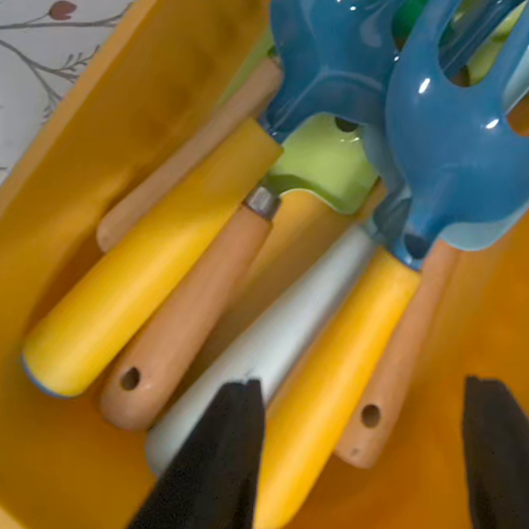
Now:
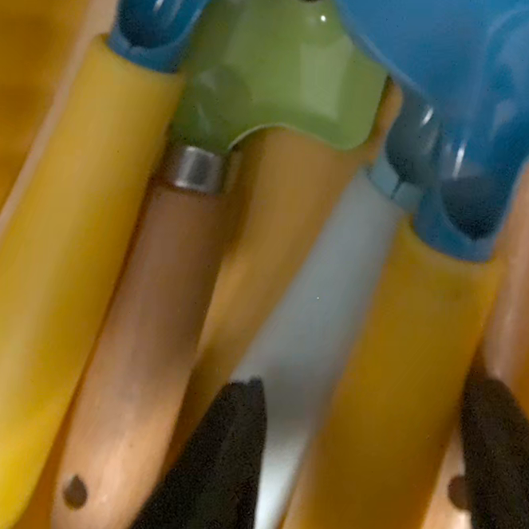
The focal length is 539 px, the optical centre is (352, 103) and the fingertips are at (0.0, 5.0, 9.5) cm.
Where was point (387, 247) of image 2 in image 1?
[368, 258]
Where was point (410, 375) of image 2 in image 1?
[369, 320]
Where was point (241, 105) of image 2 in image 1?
[293, 173]
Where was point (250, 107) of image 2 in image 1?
[297, 176]
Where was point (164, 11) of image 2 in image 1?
[281, 114]
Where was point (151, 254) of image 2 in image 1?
[226, 242]
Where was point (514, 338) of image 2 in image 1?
[412, 335]
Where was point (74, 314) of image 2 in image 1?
[179, 267]
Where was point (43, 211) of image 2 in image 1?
[186, 199]
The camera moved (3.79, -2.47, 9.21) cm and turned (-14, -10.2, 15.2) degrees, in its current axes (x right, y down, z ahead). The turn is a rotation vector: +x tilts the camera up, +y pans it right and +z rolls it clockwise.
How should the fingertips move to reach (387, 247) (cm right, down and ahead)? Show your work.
Same point in image 1: (368, 258)
Lens distortion: small
Without the rotation = (368, 258) rotated by (14, 10.2, -15.2) degrees = (485, 104)
Parallax in y = 104 - 247 = -143 px
Pixels from centre = 104 - 103 = 1 px
Depth = (focal length × move down - pixels from centre × move ahead) / parallax = (539 × (-2.47) - 1 × 9.21) / (-143) = (-1331.33 - 9.21) / (-143) = -1340.54 / (-143) = 9.4 cm
Right of the camera = (x - centre x) × depth / focal length = (387 - 352) × 9.4 / 539 = 0.6 cm
Down from the camera = (y - centre y) × depth / focal length = (247 - 103) × 9.4 / 539 = 2.5 cm
From the fingertips = (right, down, depth) - fingertips = (0.6, 2.5, 9.4) - (0.0, 5.0, 9.5) = (0.6, -2.5, -0.1) cm
Would closing now pinch that exact spot? no
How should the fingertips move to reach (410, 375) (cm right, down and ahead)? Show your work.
Same point in image 1: (369, 320)
Lens distortion: small
Without the rotation = (369, 320) rotated by (14, 10.2, -15.2) degrees = (500, 159)
Parallax in y = 159 - 375 = -216 px
Pixels from centre = 159 - 103 = 56 px
Depth = (focal length × move down - pixels from centre × move ahead) / parallax = (539 × (-2.47) - 56 × 9.21) / (-216) = (-1331.33 - 515.76) / (-216) = -1847.09 / (-216) = 8.6 cm
Right of the camera ≈ 0.9 cm
Down from the camera ≈ 4.0 cm
From the fingertips = (right, down, depth) - fingertips = (0.9, 4.0, 8.6) - (0.0, 5.0, 9.5) = (0.9, -1.0, -0.9) cm
Would closing now pinch that exact spot? maybe
